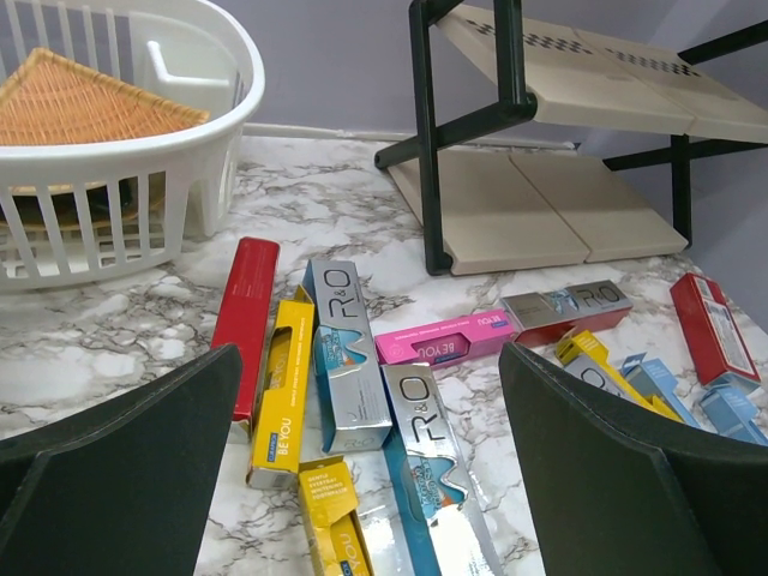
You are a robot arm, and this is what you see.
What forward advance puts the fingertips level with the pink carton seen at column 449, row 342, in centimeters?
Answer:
Around 18.3 cm.
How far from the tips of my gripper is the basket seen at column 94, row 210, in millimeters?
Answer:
Around 332 mm.
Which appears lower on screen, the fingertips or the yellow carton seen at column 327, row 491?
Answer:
The yellow carton seen at column 327, row 491.
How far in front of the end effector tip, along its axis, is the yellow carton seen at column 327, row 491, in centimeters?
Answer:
Around 2.5 cm.
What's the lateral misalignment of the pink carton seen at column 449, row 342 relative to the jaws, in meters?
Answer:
Right: 0.069 m.
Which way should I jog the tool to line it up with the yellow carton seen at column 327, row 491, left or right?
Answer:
Left.
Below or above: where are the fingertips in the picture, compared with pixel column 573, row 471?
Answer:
Above.
